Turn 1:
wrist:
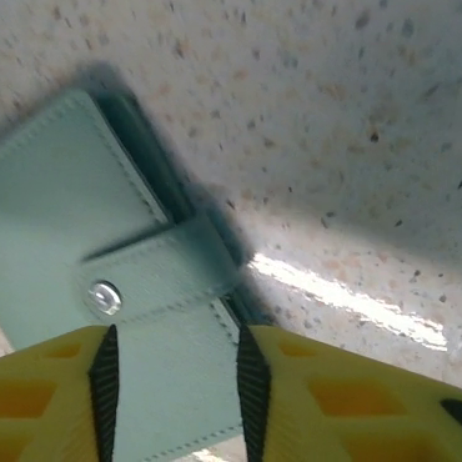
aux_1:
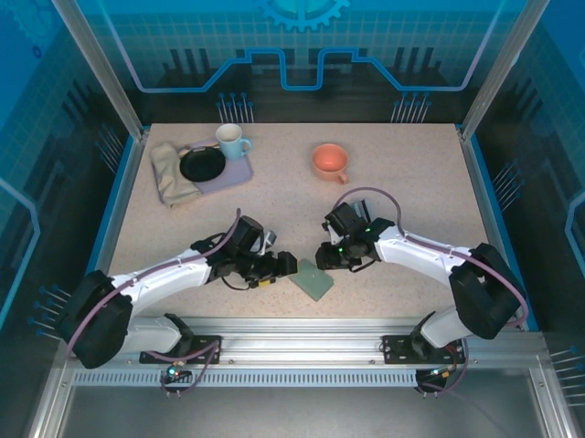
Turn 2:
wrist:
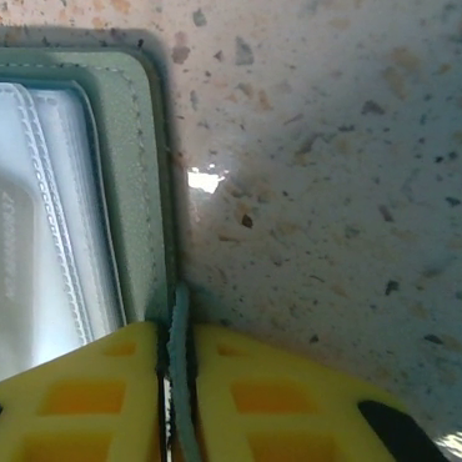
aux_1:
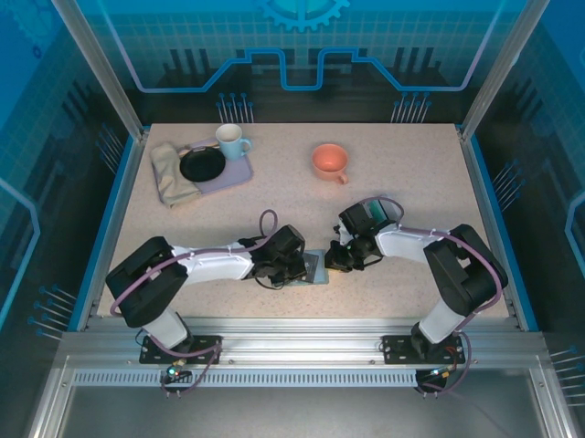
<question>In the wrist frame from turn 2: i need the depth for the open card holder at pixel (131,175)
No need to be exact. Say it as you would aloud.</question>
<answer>seventy-nine millimetres</answer>
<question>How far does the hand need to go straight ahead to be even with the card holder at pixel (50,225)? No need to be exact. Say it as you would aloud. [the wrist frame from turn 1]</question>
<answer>fifty-one millimetres</answer>
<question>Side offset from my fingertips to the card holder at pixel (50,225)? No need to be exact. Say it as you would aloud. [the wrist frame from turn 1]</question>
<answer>thirty-six millimetres left</answer>
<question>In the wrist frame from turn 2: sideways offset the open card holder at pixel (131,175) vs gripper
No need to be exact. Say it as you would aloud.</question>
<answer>eight millimetres left</answer>
